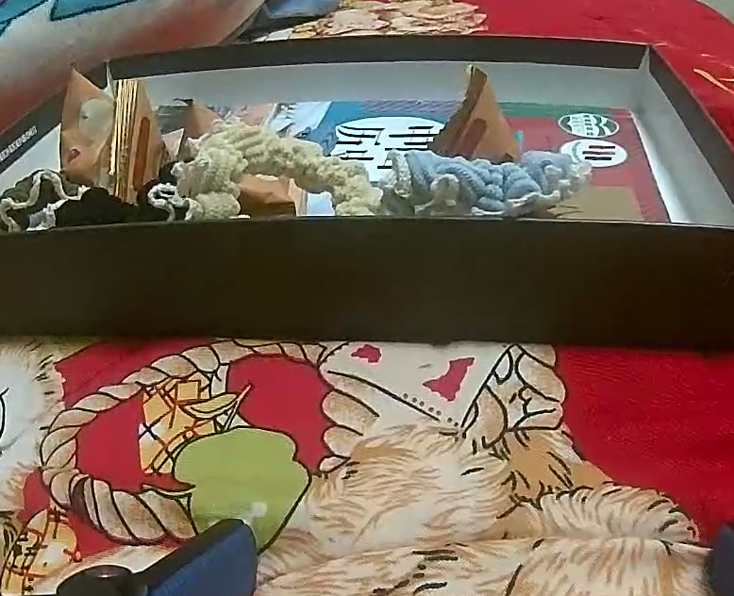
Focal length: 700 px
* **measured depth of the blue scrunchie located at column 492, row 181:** 7.2 inches
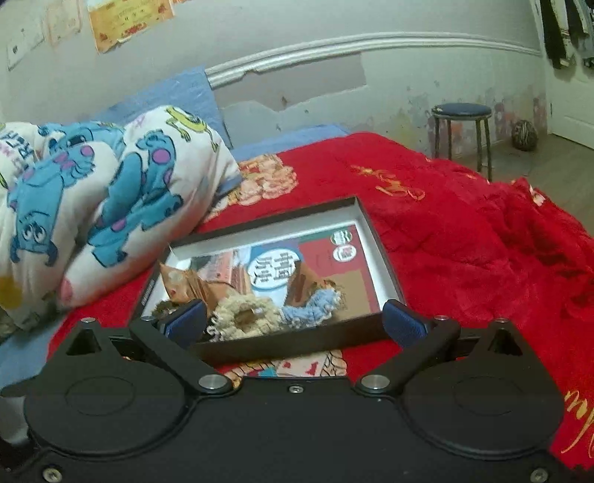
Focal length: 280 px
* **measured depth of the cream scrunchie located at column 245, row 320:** 10.5 inches
